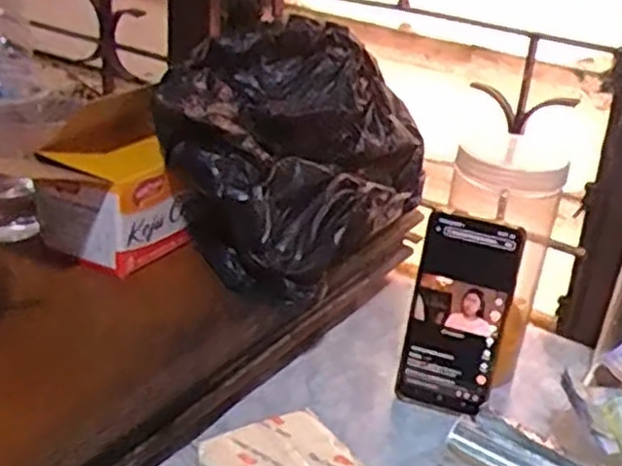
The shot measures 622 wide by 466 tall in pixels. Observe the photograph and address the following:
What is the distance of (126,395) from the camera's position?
517 mm

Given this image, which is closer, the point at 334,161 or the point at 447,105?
the point at 334,161

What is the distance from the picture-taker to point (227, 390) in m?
0.604

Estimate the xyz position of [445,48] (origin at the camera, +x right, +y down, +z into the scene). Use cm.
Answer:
(14.7, -20.2, 83.2)

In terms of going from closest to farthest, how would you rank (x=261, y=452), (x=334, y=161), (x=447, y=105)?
(x=261, y=452)
(x=334, y=161)
(x=447, y=105)

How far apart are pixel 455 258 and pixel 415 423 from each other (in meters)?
0.140

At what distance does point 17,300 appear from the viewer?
59.3 cm

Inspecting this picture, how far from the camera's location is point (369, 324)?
2.469 feet

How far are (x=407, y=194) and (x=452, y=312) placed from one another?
162mm

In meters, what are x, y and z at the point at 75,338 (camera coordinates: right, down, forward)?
(-0.171, 0.076, 0.566)

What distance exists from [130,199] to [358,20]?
35.9 centimetres

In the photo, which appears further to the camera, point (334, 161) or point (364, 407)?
point (334, 161)

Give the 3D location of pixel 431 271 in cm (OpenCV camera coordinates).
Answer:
(9.7, 3.1, 61.2)

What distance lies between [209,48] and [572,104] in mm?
348

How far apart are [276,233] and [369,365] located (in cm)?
16.2

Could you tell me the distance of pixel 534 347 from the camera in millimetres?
747

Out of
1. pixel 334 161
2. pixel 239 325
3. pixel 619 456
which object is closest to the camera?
pixel 619 456

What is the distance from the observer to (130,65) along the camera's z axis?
1101 millimetres

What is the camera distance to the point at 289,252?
609 mm

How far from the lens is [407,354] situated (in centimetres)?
63.2

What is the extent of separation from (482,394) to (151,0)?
0.679m

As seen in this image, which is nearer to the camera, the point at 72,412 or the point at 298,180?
the point at 72,412

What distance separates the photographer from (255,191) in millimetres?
581
